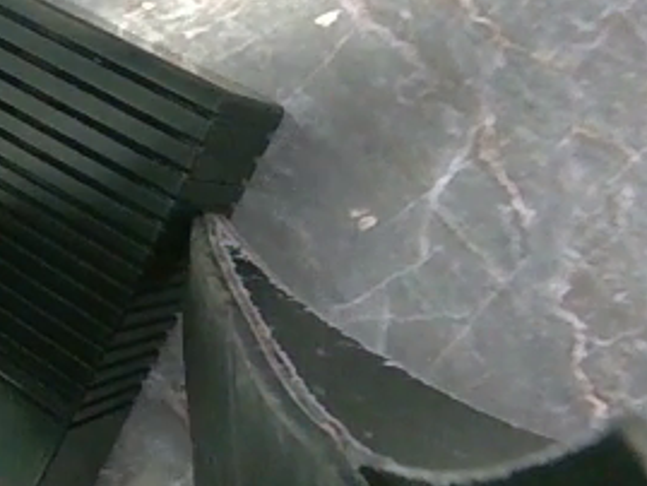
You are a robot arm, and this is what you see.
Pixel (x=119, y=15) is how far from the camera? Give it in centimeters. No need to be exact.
16
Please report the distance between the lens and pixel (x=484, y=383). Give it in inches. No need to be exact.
6
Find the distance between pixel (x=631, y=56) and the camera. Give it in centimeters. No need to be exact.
15
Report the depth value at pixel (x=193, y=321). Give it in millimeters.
126
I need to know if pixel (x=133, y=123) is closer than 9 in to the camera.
yes
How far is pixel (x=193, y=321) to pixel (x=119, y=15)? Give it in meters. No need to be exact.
0.06
